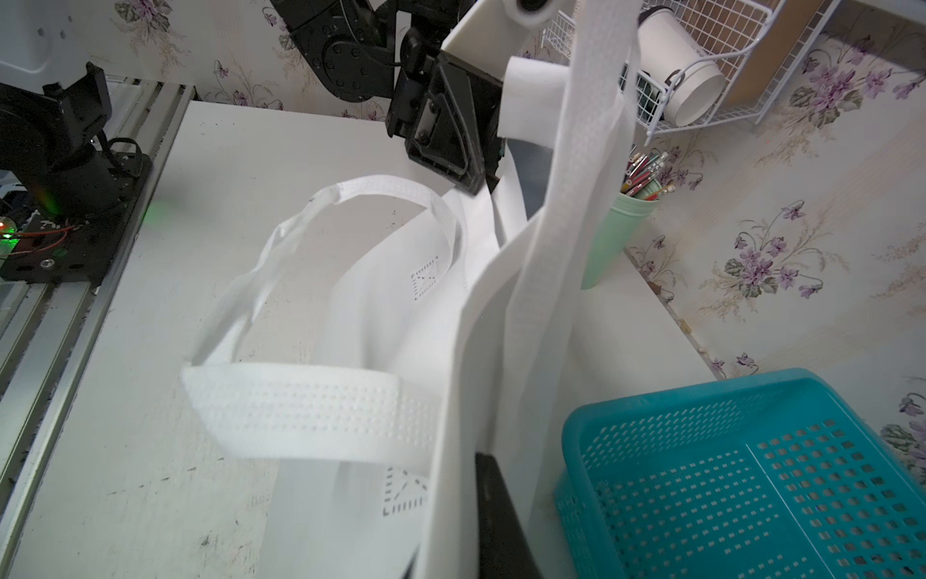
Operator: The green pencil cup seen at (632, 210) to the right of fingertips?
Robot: Yes.
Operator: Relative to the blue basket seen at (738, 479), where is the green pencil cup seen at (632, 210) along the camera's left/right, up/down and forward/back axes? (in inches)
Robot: 4.3 inches left, 11.6 inches up, 1.0 inches forward.
